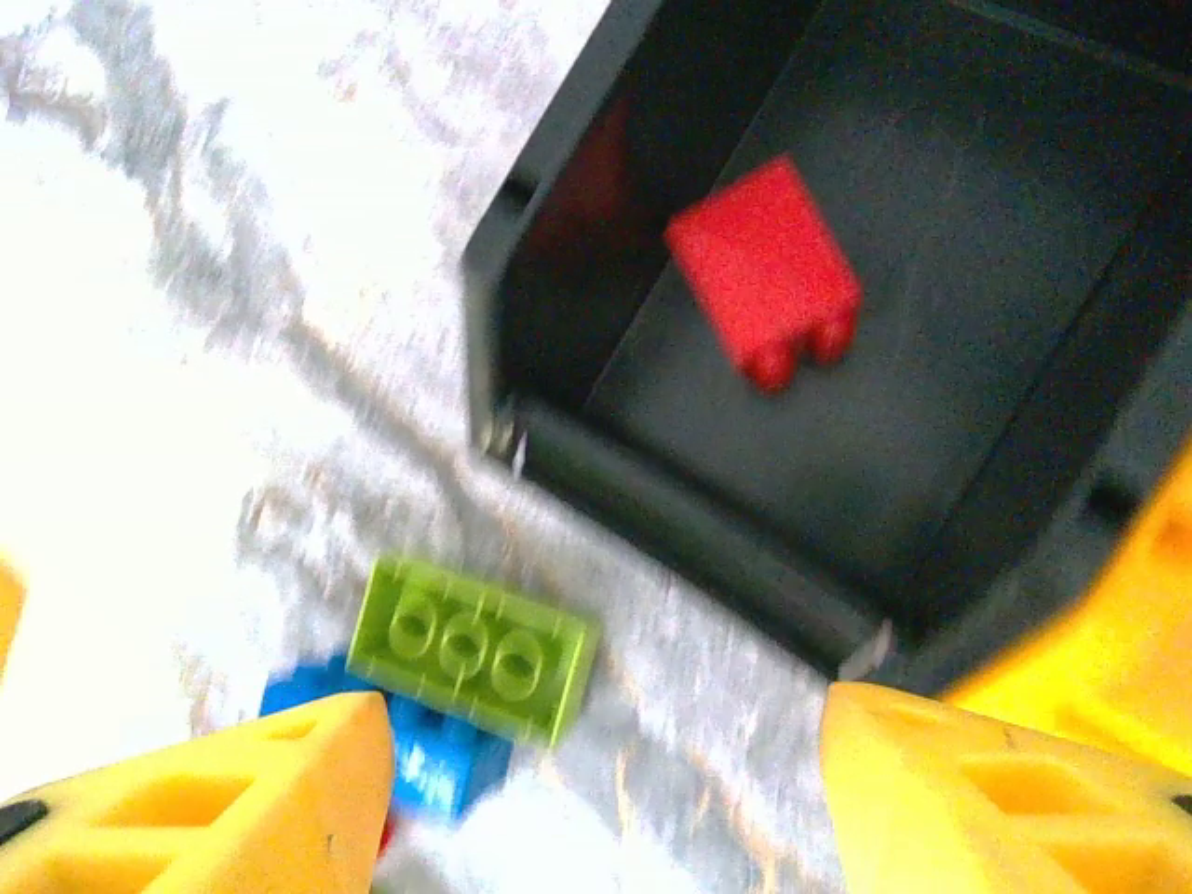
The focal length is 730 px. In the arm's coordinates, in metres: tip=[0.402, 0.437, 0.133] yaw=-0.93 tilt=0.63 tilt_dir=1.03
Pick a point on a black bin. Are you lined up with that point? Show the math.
Black bin: pixel (937, 488)
Where the gripper would land if lowered straight down: (713, 627)
Offset right in the image: about 0.059 m
Offset up in the image: about 0.036 m
Image right, in the arm's axes = (cos(yaw), sin(yaw)) = (cos(-0.93), sin(-0.93)) = (0.598, -0.802)
Image up, in the arm's axes = (-sin(yaw), cos(yaw)) = (0.802, 0.598)
Move = offset right * image right + offset up * image up = 0.059 * (0.598, -0.802) + 0.036 * (0.802, 0.598) = (0.064, -0.026) m
New position = tip + move = (0.402, 0.437) + (0.064, -0.026) = (0.466, 0.411) m
Length of the move = sqrt(0.064^2 + (-0.026)^2) = 0.069 m
Lined up (within 0.02 m)? 0.069 >= 0.02, so no
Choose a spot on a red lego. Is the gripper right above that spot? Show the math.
Red lego: pixel (768, 270)
Where the gripper would land if lowered straight down: (713, 627)
Offset right in the image: about 0.021 m
Offset up in the image: about 0.085 m
Image right, in the arm's axes = (cos(yaw), sin(yaw)) = (cos(-0.93), sin(-0.93)) = (0.598, -0.802)
Image up, in the arm's axes = (-sin(yaw), cos(yaw)) = (0.802, 0.598)
Move = offset right * image right + offset up * image up = 0.021 * (0.598, -0.802) + 0.085 * (0.802, 0.598) = (0.081, 0.034) m
New position = tip + move = (0.402, 0.437) + (0.081, 0.034) = (0.483, 0.471) m
Length of the move = sqrt(0.081^2 + 0.034^2) = 0.088 m
Lined up (within 0.02 m)? 0.088 >= 0.02, so no
